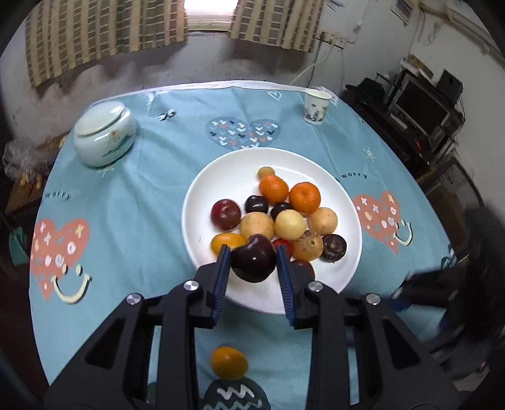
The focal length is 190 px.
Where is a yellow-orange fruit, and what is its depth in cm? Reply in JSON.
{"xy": [229, 362], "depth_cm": 14.8}
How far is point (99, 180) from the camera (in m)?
0.259
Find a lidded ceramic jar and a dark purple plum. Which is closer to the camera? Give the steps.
Lidded ceramic jar: pixel (104, 138), depth ≈ 24.1 cm
Dark purple plum: pixel (253, 258), depth ≈ 11.9 cm
Comparison: 11.9 < 24.1
Closer to the camera: dark purple plum
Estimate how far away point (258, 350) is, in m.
0.173
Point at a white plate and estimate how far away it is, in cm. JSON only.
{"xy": [221, 176], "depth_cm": 28.6}
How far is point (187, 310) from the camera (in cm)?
6.3
